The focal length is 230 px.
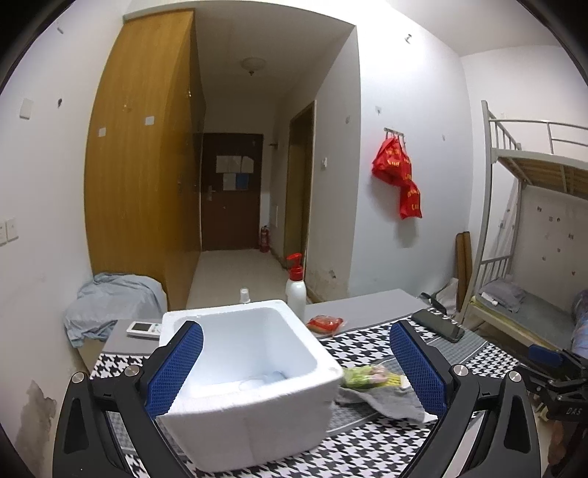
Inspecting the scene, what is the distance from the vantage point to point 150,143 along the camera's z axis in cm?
103.0

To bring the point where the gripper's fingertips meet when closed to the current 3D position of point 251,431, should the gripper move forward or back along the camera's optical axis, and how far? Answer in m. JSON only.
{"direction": "forward", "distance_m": 0.035}

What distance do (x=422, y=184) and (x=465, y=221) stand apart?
91.0 cm

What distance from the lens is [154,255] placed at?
1236 millimetres

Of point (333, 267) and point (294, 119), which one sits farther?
point (294, 119)

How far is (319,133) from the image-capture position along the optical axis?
1908mm

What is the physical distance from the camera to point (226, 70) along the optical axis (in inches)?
76.50

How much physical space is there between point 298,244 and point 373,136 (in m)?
1.902

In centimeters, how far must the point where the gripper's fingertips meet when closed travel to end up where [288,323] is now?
15.6

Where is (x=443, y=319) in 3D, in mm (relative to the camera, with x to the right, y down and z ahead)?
(429, 184, 539)

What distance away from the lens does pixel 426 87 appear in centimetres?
135.7

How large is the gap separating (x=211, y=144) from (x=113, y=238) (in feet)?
9.333

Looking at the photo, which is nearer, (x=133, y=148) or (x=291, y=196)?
(x=133, y=148)

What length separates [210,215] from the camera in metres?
3.651

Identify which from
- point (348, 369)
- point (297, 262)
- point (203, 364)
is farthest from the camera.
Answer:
point (297, 262)

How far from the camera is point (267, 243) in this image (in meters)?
3.889

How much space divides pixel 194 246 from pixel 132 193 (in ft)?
6.179

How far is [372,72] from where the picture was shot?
1.201 metres

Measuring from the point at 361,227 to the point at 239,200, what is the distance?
2749 millimetres

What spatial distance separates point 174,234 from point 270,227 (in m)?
2.317

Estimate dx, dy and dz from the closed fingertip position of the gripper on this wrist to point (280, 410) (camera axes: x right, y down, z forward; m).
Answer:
(-0.014, 0.107, 0.041)

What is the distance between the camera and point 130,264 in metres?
1.190

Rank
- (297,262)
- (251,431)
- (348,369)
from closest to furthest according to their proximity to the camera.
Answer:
(251,431) < (348,369) < (297,262)

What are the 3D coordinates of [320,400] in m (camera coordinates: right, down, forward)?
(0.024, 0.142, 0.190)

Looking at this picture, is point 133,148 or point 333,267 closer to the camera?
point 133,148

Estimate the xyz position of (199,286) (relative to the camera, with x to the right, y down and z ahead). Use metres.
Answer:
(-1.103, 0.350, 2.402)

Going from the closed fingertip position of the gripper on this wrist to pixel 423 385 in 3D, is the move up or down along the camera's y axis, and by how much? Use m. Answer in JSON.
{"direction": "down", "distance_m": 0.018}
